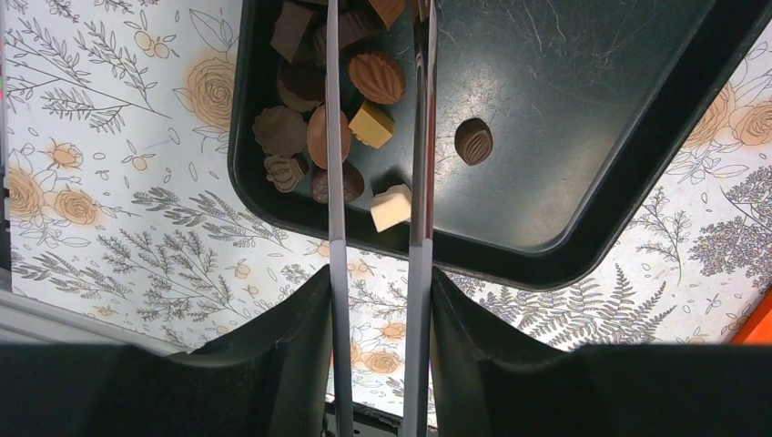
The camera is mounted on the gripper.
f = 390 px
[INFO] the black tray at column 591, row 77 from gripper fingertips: 16.9 cm
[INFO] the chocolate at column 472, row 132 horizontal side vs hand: right
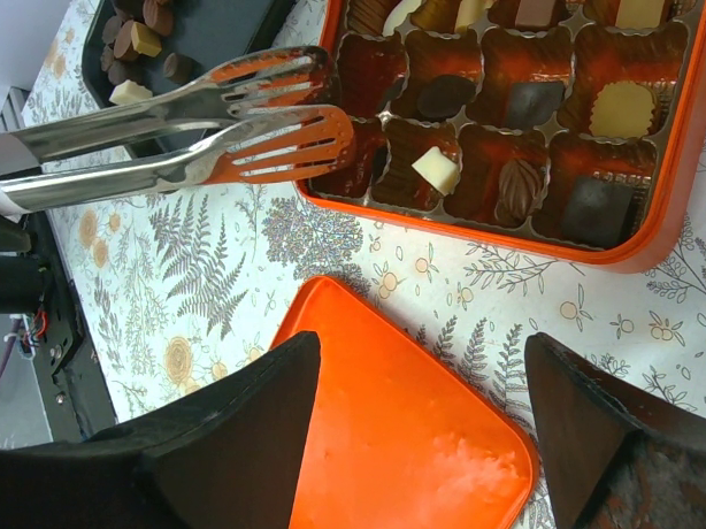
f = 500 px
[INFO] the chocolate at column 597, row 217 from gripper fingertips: 11.1 cm
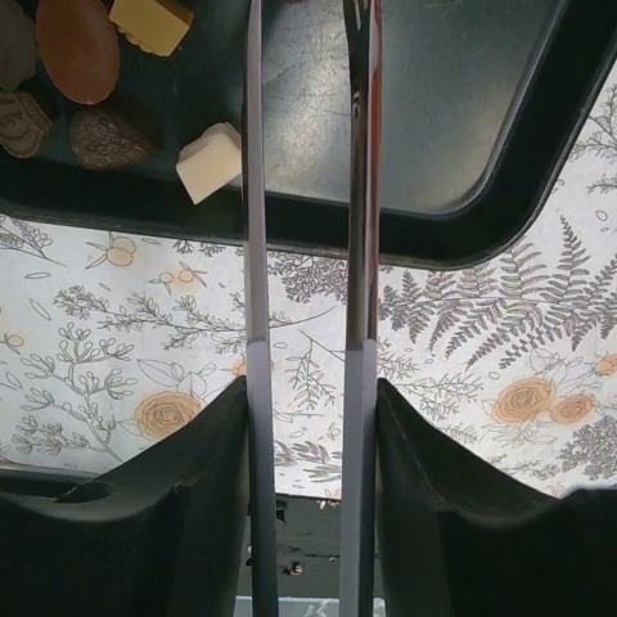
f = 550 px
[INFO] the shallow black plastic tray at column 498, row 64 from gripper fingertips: 15.8 cm
